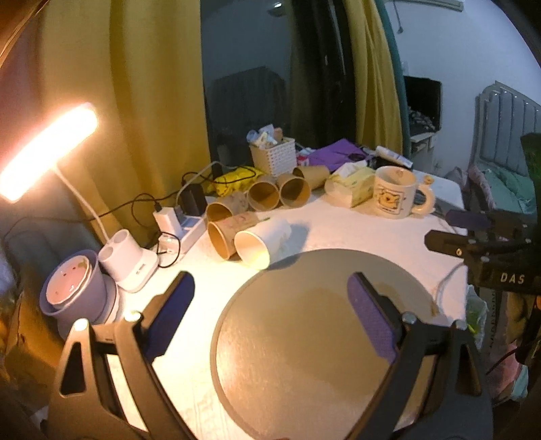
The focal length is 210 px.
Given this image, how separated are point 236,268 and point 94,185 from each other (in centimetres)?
30.3

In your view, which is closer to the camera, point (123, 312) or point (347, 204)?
point (123, 312)

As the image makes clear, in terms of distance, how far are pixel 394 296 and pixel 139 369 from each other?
0.995ft

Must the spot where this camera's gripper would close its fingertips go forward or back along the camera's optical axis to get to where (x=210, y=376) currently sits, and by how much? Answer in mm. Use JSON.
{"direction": "forward", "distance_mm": 59}

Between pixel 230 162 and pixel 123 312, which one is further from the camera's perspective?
pixel 230 162

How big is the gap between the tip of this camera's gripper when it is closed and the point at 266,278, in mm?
192

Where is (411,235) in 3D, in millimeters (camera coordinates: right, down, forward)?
(277, 33, 333)

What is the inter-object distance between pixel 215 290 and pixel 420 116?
1835 mm

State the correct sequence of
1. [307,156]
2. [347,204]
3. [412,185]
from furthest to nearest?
[307,156] > [347,204] > [412,185]

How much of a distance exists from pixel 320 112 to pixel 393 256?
1.01 meters

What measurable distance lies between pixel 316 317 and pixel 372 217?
257 millimetres

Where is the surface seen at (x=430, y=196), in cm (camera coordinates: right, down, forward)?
(33.3, -4.5, 32.9)

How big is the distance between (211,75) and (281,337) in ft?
2.31

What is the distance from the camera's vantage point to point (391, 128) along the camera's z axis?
0.94 metres

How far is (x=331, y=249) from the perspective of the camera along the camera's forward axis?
0.34 m

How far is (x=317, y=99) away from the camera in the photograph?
3.326 feet

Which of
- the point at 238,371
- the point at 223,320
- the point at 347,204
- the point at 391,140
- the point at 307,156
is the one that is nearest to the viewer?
the point at 238,371

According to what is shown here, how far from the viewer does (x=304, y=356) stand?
202 mm

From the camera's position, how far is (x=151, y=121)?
1.044 ft

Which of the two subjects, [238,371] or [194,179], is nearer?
[238,371]

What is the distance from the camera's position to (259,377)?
18.6 cm

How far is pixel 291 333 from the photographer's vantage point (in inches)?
9.10

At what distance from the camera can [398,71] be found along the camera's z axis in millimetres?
766

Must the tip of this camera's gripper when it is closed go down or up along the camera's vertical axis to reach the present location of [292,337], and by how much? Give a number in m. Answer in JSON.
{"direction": "down", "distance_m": 0.113}

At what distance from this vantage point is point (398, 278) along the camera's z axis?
0.27 meters

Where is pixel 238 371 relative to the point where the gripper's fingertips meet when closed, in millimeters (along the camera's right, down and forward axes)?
(-36, 146, 64)

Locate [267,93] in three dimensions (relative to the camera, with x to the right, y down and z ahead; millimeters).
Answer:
(-6, -546, 792)
